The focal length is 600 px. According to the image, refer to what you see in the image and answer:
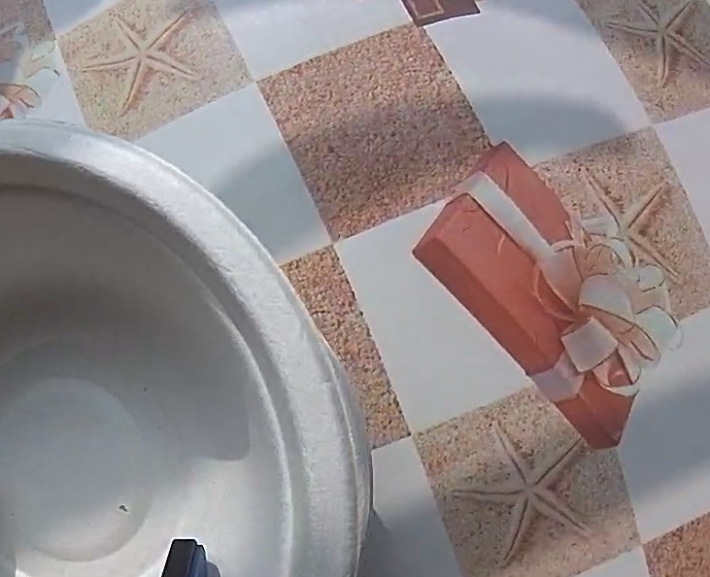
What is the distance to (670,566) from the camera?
0.17m

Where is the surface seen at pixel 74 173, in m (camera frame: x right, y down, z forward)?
(-0.044, -0.020, 0.088)

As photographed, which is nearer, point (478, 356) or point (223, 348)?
point (223, 348)

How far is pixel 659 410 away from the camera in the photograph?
7.09 inches

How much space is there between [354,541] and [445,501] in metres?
0.11

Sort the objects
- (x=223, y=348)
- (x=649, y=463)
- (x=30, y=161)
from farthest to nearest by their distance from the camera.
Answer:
(x=649, y=463)
(x=223, y=348)
(x=30, y=161)

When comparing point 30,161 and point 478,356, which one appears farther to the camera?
point 478,356

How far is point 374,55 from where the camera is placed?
200 mm

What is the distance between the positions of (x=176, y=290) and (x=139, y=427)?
1.35 inches

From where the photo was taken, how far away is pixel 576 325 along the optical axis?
0.608 ft

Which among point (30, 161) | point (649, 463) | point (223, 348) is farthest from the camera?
point (649, 463)

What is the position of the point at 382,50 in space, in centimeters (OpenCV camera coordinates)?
(1.2, -8.4, 20.1)

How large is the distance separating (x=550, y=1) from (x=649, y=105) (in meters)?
0.05

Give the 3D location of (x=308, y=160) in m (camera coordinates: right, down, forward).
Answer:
(-0.014, -0.042, 0.196)

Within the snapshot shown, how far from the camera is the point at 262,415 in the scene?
0.349ft

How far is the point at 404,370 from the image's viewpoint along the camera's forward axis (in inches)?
7.31

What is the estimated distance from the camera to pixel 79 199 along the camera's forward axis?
0.323 feet

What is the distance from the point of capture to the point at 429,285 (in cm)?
18.9

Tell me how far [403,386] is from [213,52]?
134mm

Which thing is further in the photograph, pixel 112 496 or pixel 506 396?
pixel 506 396

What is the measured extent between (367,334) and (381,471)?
43 millimetres

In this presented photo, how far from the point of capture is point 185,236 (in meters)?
0.08

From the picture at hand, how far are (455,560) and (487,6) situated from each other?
192mm
